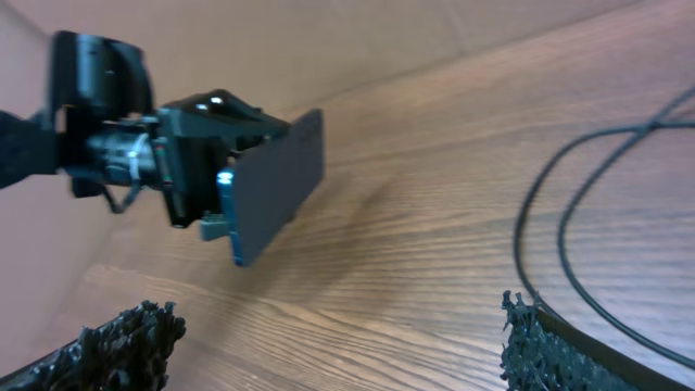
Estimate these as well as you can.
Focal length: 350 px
With the spot at pixel x=276, y=164 set to zero depth, the spot at pixel x=230, y=148 sits at 2.2 in.
The spot at pixel x=272, y=153 sits 9.9 in from the camera.
The spot at pixel x=569, y=40 is at a depth of 15.6 in.
The spot at pixel x=646, y=194 has a depth from the camera of 10.6 in.
Looking through the camera, the spot at pixel x=654, y=150 is about 11.1 in away.
The camera sees the spot at pixel x=68, y=219 at a depth of 33.9 in.
